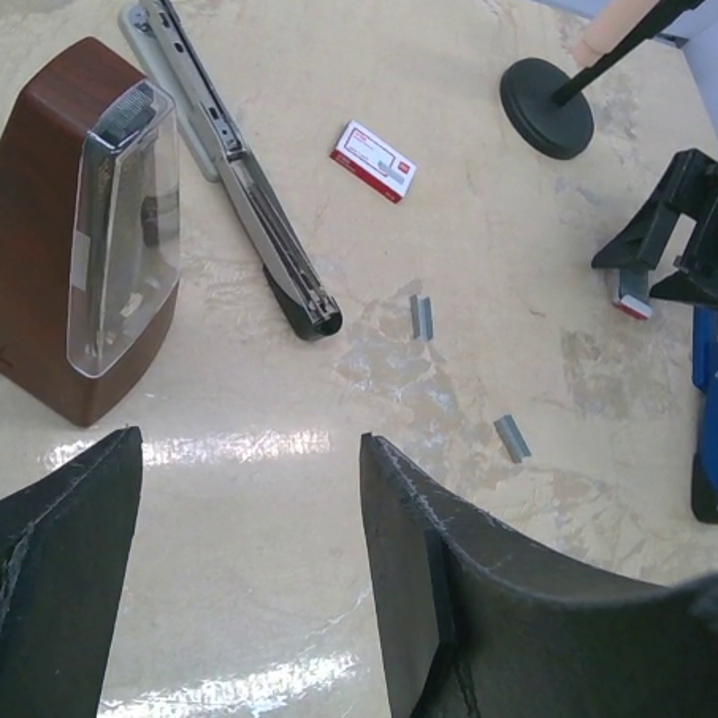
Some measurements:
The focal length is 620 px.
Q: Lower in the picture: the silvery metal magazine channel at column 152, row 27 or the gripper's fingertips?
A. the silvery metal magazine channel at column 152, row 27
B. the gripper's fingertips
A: B
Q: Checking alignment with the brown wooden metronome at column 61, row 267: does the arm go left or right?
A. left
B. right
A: A
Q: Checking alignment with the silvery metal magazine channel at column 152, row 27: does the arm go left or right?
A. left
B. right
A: A
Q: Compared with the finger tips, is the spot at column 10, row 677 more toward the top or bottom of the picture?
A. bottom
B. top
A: A
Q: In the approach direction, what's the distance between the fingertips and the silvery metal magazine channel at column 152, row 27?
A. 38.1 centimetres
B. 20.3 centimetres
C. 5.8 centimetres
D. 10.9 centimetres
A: A
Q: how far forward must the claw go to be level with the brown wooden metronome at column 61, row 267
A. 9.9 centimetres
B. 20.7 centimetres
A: A
